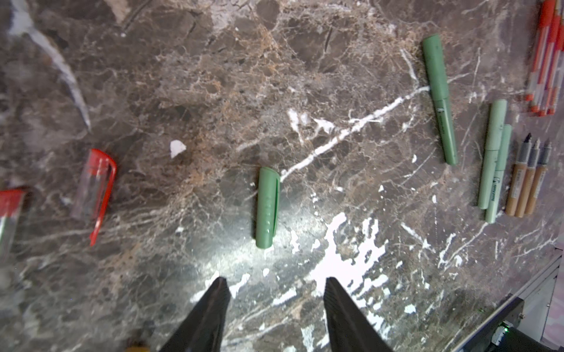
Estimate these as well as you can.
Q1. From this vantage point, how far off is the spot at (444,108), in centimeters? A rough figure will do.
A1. 20 cm

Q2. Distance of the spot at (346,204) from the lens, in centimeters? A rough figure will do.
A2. 19 cm

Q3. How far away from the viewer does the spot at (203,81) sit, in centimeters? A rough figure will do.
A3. 12 cm

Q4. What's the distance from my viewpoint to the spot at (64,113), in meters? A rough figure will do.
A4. 0.10 m

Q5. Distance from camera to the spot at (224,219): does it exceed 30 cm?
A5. no

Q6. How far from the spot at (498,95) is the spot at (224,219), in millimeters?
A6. 364 mm

